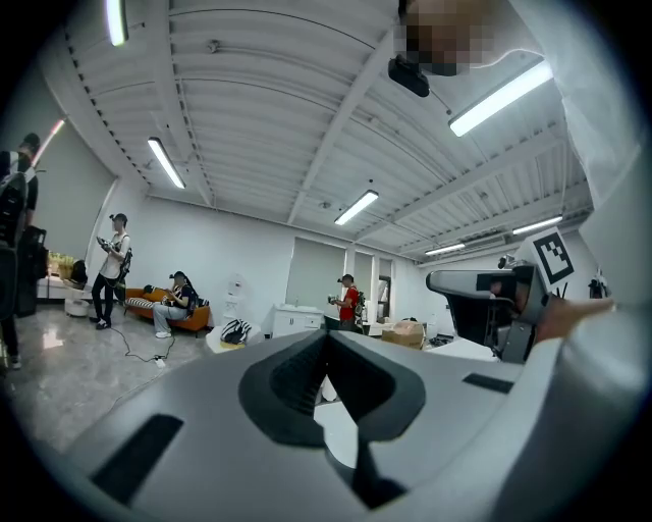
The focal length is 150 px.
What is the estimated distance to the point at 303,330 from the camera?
288.9cm

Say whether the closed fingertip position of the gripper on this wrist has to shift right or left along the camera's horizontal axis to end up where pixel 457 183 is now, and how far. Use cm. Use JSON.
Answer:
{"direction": "right", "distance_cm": 191.2}

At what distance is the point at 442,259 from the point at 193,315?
6.608 metres

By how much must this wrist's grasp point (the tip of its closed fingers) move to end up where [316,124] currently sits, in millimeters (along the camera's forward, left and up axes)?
(1253, 98, 1494)

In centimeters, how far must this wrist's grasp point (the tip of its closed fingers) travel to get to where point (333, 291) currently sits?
390.3

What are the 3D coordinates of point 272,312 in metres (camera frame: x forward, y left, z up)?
(3.193, 1.150, -1.220)

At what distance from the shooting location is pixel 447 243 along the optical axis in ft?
12.166

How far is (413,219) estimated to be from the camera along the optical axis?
299.2 cm

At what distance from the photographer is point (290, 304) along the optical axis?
3.418m

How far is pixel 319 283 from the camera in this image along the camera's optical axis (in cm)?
379.2

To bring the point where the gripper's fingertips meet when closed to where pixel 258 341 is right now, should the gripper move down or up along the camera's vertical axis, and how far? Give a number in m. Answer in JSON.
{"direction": "down", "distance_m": 1.196}

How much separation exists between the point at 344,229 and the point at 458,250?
144.67 inches

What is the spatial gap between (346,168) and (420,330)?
11.601 feet

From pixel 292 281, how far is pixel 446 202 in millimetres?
3554

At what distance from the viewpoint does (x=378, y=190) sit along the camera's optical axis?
229.6 cm

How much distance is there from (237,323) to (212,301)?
1.172 metres

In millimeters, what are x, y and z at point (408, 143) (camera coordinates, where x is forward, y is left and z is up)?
(1403, -961, 1318)

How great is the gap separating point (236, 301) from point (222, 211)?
209.5cm

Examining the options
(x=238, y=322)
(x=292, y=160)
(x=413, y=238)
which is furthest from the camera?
(x=413, y=238)

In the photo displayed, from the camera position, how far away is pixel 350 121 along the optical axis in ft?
4.226

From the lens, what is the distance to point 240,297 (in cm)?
280.4

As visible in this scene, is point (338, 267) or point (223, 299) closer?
point (223, 299)

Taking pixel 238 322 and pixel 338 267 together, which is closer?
pixel 238 322

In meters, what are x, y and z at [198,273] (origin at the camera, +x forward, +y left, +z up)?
(2.733, 2.698, -0.351)

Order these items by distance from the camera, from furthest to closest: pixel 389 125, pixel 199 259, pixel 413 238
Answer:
1. pixel 413 238
2. pixel 199 259
3. pixel 389 125

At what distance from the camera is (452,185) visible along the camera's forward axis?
5.737ft

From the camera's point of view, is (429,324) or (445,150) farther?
(429,324)
